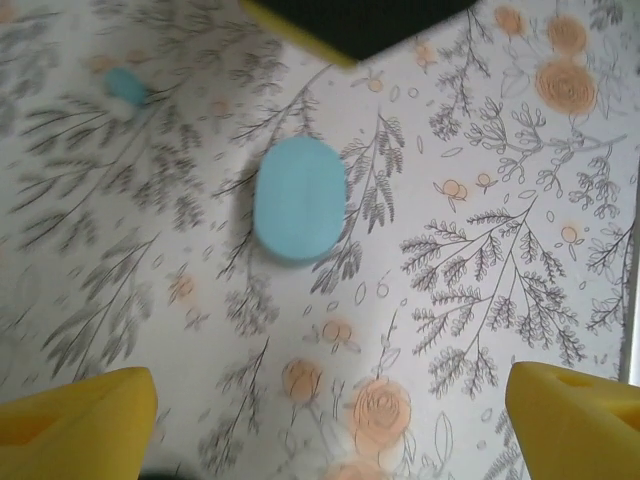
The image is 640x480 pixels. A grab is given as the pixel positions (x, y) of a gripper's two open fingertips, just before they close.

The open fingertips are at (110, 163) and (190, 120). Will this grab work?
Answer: No

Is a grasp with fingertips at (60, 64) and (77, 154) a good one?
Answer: No

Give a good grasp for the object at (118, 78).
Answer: [[89, 101], [168, 92]]

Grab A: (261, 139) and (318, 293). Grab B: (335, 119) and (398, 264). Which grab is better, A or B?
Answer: A

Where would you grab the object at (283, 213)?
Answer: [[235, 198], [362, 220]]

